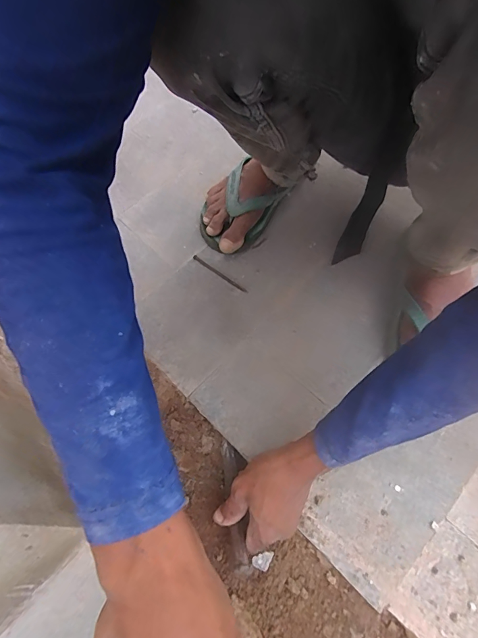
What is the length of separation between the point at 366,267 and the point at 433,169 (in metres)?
0.320

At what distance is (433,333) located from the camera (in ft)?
1.023

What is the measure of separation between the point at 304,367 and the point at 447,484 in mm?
206

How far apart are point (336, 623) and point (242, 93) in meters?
0.491

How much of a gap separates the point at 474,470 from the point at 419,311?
0.192 meters

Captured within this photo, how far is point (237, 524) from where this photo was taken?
40.4cm

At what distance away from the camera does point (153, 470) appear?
19.8cm

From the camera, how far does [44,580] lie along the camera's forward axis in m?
0.348

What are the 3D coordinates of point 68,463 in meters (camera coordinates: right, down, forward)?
(-0.089, 0.076, 0.200)

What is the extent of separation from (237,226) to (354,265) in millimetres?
179

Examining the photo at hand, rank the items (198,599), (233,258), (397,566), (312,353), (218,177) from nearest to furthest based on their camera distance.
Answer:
(198,599) < (397,566) < (312,353) < (233,258) < (218,177)

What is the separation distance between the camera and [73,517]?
33.7 cm

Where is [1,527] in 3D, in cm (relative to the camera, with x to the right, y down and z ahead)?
(-16.3, 14.3, 26.1)

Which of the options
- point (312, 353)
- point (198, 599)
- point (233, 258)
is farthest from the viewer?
point (233, 258)

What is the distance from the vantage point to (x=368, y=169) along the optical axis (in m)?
0.462

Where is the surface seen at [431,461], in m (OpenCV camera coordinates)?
(0.224, 0.165, 0.443)

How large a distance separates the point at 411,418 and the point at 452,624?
0.244 metres

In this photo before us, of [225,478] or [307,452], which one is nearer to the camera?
[307,452]

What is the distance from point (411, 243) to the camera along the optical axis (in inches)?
17.73

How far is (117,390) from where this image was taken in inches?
7.76

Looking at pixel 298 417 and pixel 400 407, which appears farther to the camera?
pixel 298 417

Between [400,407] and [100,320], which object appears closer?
[100,320]

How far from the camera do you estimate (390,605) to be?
386 millimetres
